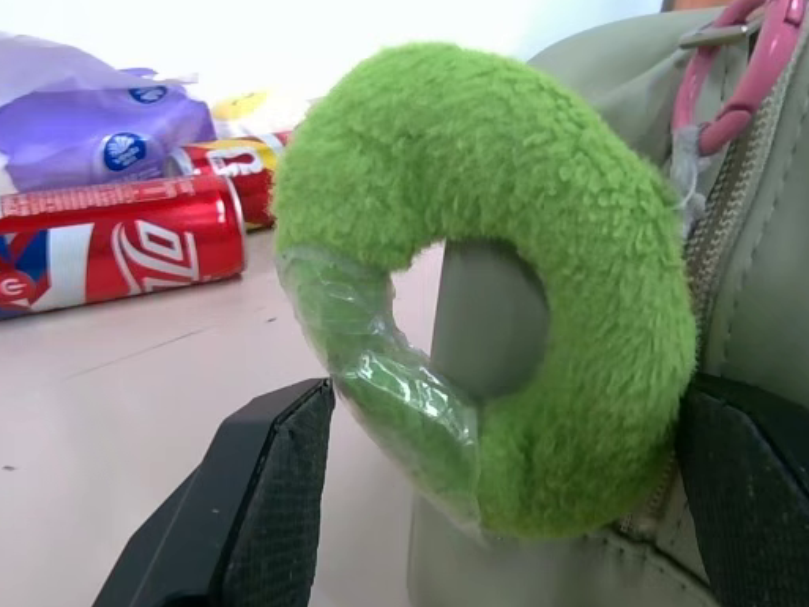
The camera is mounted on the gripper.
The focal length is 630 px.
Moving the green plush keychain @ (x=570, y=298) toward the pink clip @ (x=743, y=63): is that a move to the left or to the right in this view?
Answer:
Right.
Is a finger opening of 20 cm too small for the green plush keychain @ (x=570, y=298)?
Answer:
No.
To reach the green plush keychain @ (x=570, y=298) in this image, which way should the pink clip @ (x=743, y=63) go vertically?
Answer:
Down.
